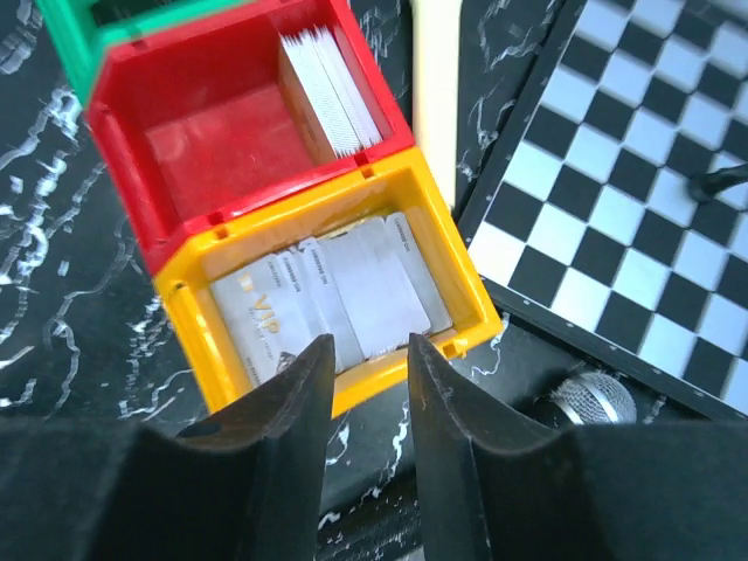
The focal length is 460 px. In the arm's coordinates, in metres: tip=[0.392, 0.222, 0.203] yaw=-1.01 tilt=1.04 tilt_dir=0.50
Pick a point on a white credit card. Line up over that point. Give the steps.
White credit card: at (401, 239)
Going straight down, the gripper lands at: (346, 357)
Error right in the picture ≈ 0.038 m
Error up in the picture ≈ 0.083 m
Picture right, in the arm's axes = (cos(yaw), sin(yaw)) = (cos(-1.01), sin(-1.01)) = (0.532, -0.847)
Picture up, in the arm's axes = (-sin(yaw), cos(yaw)) = (0.847, 0.532)
Move = error right × picture right + error up × picture up = 0.038 × (0.532, -0.847) + 0.083 × (0.847, 0.532) = (0.091, 0.012) m
Target = tip + move = (0.392, 0.222) + (0.091, 0.012) = (0.483, 0.234) m
Length of the move = √(0.091² + 0.012²) = 0.092 m
Already lined up (within 0.02 m)? 0.092 ≥ 0.02, so no
